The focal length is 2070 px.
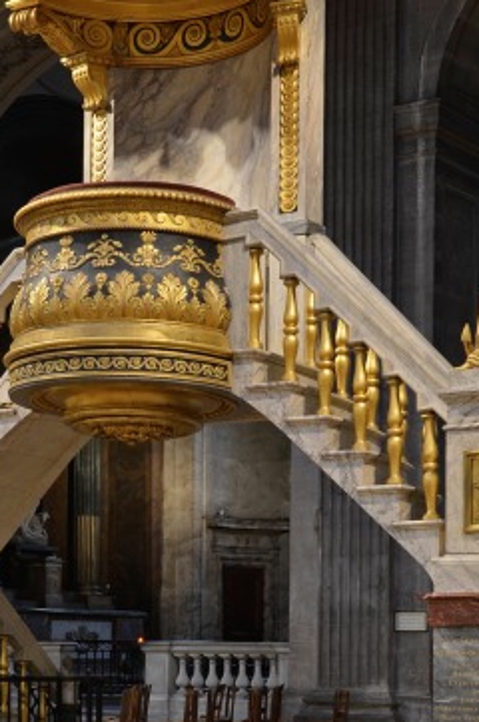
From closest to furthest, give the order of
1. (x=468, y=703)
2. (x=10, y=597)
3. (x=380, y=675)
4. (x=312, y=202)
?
(x=468, y=703) → (x=312, y=202) → (x=380, y=675) → (x=10, y=597)

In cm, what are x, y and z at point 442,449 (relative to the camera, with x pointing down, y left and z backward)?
(70, -160, -1639)

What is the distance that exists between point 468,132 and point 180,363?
8.74m

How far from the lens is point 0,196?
89.8ft

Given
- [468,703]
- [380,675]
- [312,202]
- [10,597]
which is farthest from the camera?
[10,597]

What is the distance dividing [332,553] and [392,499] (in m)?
8.00

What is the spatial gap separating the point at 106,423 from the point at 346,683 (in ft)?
23.3

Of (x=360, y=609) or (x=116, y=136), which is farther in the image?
(x=360, y=609)

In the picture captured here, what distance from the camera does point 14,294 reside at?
39.8 ft

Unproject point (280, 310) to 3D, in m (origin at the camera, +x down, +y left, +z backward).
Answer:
(-0.29, -0.23, -11.74)

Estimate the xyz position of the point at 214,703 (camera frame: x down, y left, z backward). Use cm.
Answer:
(279, 21, -1704)

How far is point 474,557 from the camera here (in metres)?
9.84

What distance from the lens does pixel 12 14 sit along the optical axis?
516 inches

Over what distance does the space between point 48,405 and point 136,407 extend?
1.97ft

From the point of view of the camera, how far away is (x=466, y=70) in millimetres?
19081

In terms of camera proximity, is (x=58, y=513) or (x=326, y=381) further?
(x=58, y=513)

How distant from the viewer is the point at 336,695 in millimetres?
17661

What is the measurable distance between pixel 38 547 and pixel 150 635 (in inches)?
67.5

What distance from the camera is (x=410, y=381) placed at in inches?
404

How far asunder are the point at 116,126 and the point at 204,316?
9.48 feet

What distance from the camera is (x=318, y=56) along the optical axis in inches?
495

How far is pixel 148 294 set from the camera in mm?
11033

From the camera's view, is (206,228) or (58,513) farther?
(58,513)
